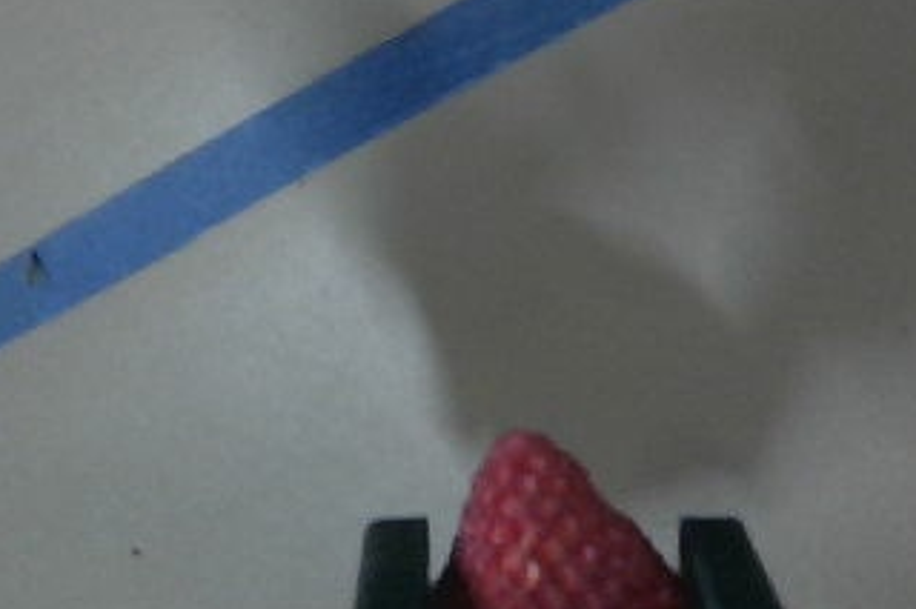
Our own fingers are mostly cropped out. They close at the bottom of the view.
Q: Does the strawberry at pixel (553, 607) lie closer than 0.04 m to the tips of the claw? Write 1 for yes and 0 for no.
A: 1
